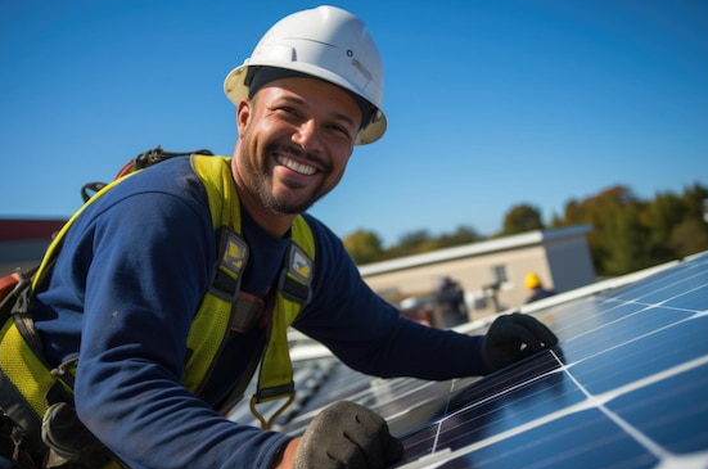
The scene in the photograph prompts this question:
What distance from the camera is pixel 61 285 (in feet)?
7.01

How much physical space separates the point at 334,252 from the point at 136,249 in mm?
1501

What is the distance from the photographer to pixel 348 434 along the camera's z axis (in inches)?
56.2

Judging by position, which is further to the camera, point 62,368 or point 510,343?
point 510,343

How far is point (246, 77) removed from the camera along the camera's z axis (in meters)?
3.09

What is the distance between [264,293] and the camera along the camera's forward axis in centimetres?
262

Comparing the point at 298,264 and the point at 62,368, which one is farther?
the point at 298,264

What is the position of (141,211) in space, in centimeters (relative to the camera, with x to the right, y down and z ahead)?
(-76, -8, 190)

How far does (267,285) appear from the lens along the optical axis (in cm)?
261

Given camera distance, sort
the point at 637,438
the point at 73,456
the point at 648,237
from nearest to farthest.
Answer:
the point at 637,438 → the point at 73,456 → the point at 648,237

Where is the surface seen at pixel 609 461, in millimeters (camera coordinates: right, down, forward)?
(418, 372, 881)

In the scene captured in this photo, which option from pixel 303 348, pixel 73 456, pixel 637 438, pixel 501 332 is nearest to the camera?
pixel 637 438

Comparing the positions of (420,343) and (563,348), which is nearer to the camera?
(563,348)

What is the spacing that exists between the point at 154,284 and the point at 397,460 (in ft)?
3.11

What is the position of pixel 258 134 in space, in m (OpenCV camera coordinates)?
(-0.45, -0.47, 2.53)

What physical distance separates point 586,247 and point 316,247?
33822 mm

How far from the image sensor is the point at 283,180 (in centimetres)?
247

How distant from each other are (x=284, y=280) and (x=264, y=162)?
0.59 m

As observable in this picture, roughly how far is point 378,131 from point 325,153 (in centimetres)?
93

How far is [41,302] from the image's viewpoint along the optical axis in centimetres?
219

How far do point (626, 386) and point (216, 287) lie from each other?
1.52 m

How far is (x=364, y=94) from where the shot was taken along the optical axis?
2.73m

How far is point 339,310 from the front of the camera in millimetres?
3177
